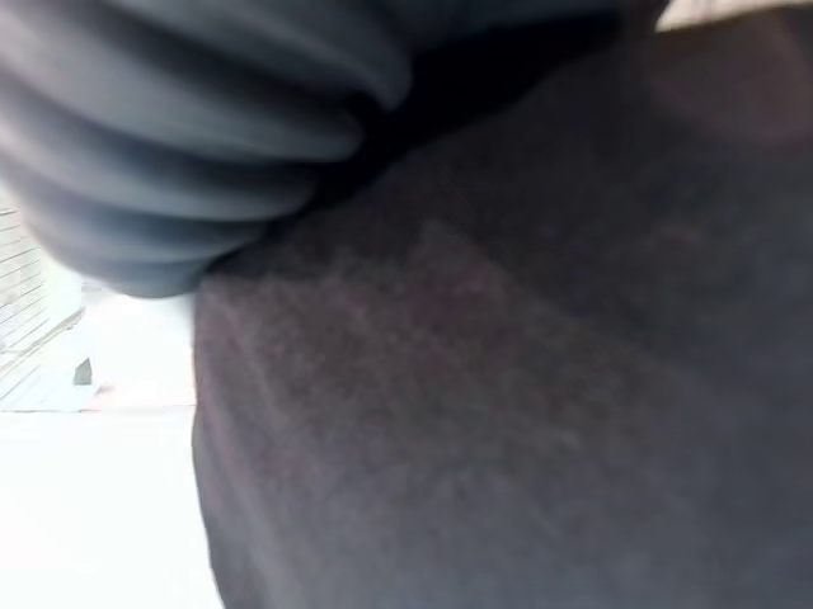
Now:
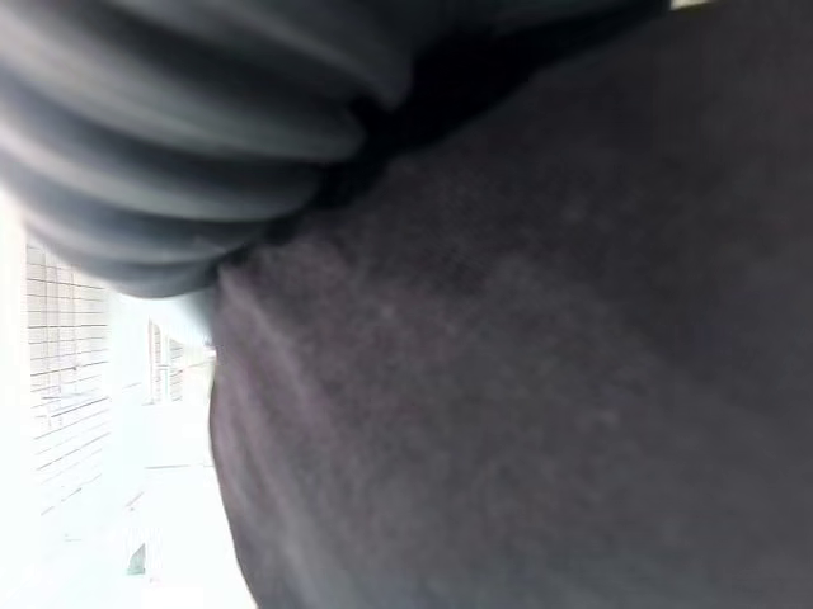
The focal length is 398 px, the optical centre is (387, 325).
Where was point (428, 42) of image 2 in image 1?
on the gripper
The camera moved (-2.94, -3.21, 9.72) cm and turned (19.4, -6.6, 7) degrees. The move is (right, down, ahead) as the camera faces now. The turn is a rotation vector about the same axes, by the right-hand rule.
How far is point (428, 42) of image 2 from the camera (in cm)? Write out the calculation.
Match in image 1: it moves with the camera, so can't triangulate
Depth by eye ~ 5.7 cm
